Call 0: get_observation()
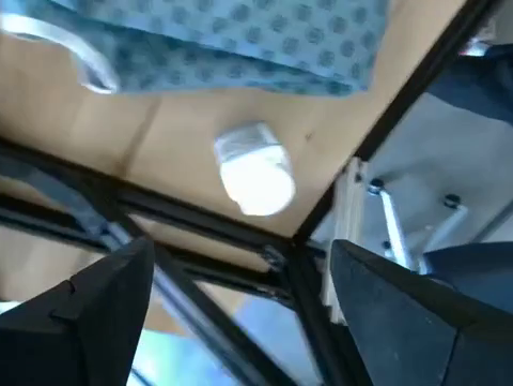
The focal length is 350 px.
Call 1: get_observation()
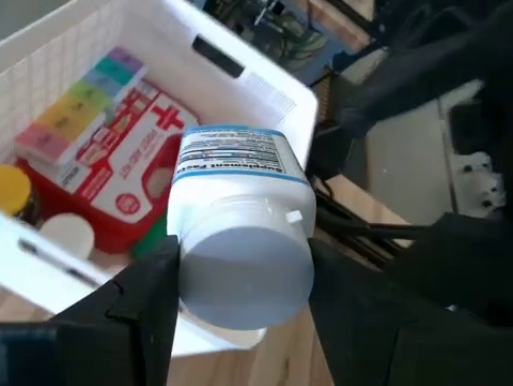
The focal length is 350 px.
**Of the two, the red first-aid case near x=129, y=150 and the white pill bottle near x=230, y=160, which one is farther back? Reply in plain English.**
In terms of distance to the camera, between the red first-aid case near x=129, y=150 and the white pill bottle near x=230, y=160 the larger belongs to the red first-aid case.

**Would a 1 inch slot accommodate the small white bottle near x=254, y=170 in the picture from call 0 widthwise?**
Nope

